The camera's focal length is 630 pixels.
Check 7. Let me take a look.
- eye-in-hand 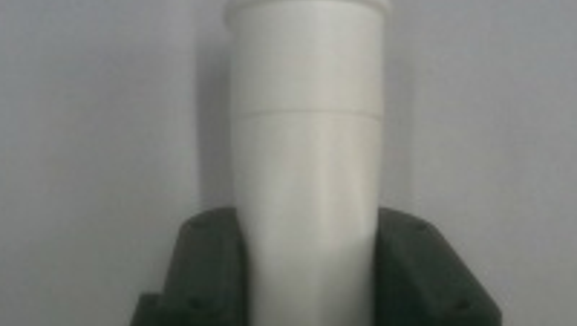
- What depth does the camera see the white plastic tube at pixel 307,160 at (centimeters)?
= 8
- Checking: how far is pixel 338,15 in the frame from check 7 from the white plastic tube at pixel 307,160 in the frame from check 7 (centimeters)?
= 2
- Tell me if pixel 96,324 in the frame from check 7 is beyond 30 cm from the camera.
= No.
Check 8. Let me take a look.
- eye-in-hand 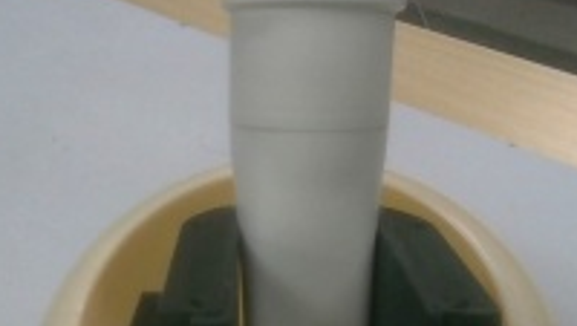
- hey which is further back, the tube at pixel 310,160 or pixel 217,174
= pixel 217,174
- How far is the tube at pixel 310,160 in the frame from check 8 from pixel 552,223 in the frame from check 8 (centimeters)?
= 21
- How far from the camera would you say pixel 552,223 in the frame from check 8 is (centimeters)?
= 26
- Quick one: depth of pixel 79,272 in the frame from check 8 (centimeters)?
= 13
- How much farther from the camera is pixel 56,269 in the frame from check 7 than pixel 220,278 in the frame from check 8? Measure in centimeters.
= 4
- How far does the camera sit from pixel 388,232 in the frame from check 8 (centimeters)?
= 9
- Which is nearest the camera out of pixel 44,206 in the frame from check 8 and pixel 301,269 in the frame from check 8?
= pixel 301,269 in the frame from check 8
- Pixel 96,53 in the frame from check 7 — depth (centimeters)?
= 12
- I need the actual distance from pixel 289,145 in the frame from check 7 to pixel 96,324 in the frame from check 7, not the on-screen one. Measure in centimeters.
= 6
